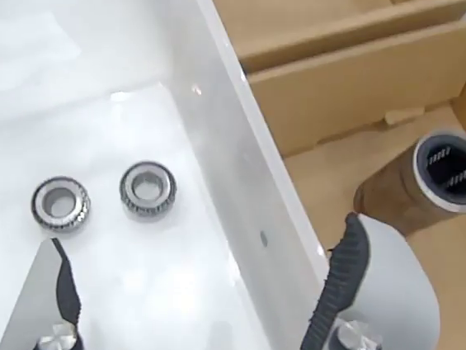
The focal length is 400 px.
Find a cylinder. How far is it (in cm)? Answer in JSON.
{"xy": [444, 174], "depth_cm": 24.0}
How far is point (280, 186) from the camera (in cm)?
18.8
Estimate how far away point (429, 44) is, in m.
0.251
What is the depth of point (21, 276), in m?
0.261
